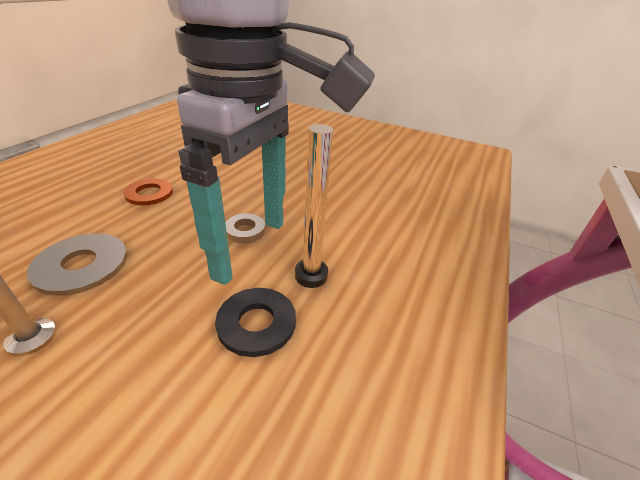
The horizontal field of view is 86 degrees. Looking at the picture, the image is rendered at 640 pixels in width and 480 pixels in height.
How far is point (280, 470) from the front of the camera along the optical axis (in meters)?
0.283

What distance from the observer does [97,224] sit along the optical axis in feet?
1.692

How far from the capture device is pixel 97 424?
30.1cm

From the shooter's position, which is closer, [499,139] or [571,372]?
[571,372]

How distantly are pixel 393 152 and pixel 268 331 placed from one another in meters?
0.552

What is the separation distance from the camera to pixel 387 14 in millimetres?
1786

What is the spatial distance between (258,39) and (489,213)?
20.89 inches

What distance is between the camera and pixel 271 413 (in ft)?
1.042

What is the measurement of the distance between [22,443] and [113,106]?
1.140 meters

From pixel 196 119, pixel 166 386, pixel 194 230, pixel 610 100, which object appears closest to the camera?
pixel 196 119

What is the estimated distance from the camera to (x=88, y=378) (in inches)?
13.09

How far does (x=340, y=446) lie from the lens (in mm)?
300

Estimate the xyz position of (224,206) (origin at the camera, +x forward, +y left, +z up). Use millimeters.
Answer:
(573, 158, 56)

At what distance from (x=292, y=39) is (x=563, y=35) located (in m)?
1.382

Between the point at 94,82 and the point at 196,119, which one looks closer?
the point at 196,119

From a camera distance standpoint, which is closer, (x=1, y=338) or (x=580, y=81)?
(x=1, y=338)

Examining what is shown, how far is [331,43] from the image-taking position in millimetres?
1977

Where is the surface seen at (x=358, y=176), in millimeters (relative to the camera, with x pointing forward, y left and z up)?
(684, -76, 126)

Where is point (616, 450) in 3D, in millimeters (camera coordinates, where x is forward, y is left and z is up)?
(1124, -964, -685)

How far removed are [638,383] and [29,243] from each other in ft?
6.239

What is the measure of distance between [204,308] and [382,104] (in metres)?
1.932

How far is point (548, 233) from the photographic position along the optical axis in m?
2.063

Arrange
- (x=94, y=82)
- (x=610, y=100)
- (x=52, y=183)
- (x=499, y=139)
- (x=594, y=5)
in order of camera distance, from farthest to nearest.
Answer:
(x=499, y=139) > (x=610, y=100) > (x=594, y=5) > (x=94, y=82) > (x=52, y=183)
